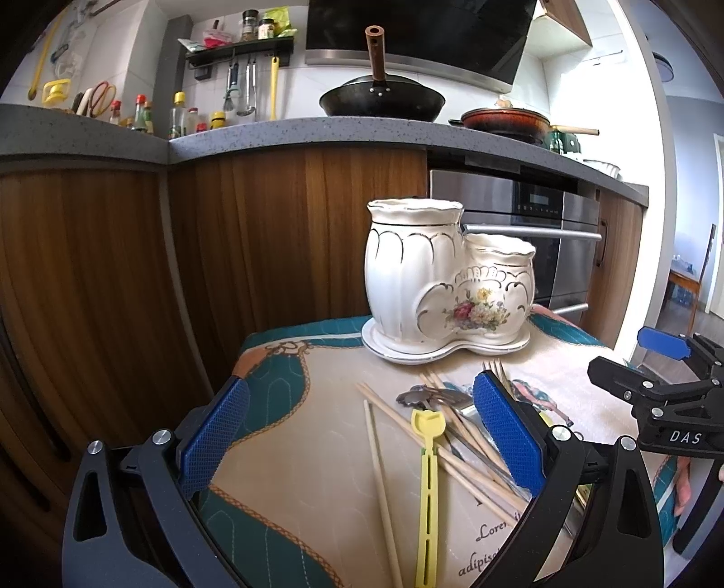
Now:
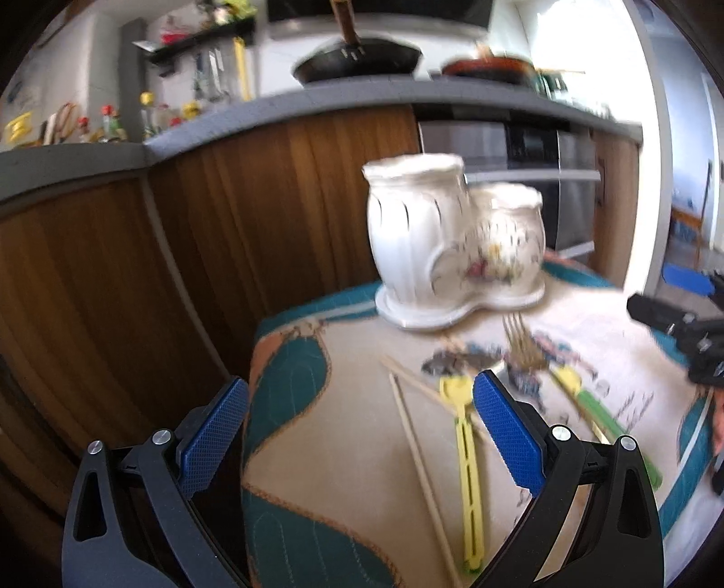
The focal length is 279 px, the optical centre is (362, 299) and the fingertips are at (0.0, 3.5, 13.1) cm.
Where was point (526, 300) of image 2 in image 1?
[509, 347]
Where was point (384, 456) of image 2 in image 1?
[348, 477]
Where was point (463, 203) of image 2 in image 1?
[457, 246]
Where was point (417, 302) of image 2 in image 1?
[401, 337]
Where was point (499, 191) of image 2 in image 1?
[495, 238]
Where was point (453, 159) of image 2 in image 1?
[454, 204]
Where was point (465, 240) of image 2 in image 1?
[454, 281]
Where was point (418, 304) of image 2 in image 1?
[402, 338]
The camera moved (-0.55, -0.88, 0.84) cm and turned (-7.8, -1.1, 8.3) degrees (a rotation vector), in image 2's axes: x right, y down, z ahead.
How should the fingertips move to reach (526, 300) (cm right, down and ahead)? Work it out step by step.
In image 1: (509, 347)
Lens distortion: too large to triangulate
Estimated depth ≈ 23.7 cm
Right of the camera ≈ 16.0 cm
Down from the camera ≈ 0.1 cm
Offset = (right, down, depth) − fingertips = (16.0, 0.1, 23.7) − (0.0, 3.5, 13.1) = (16.0, -3.4, 10.6) cm
Between the fingers? no
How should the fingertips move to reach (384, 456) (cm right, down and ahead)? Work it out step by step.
In image 1: (348, 477)
Lens distortion: too large to triangulate
Estimated depth ≈ 15.7 cm
Right of the camera ≈ 1.4 cm
Down from the camera ≈ 10.0 cm
Offset = (right, down, depth) − fingertips = (1.4, 10.0, 15.7) − (0.0, 3.5, 13.1) = (1.4, 6.5, 2.6) cm
Between the fingers? no
